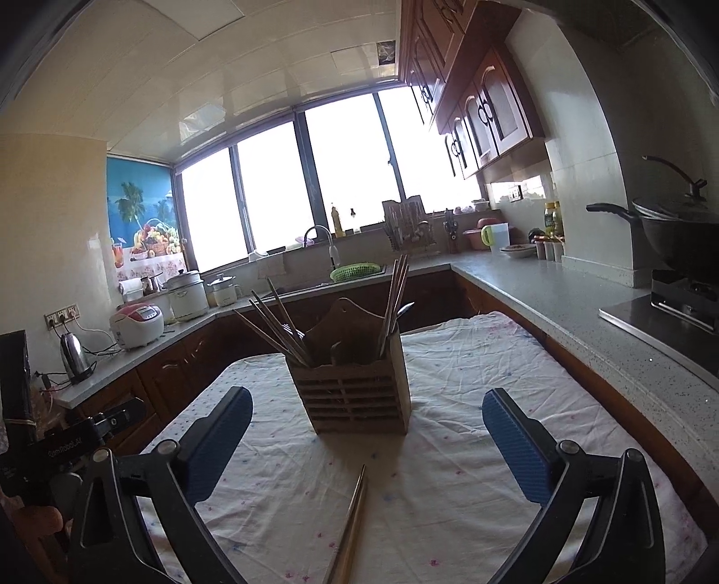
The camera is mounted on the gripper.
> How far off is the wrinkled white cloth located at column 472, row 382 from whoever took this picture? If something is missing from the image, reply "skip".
Around 40.2 cm.
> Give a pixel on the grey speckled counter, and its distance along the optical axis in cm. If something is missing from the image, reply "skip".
column 562, row 306, 44.8 cm
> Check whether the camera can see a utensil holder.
Yes.
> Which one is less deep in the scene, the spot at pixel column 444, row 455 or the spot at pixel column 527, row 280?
The spot at pixel column 444, row 455.
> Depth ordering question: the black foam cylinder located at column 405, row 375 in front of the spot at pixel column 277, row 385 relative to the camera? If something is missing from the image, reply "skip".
skip
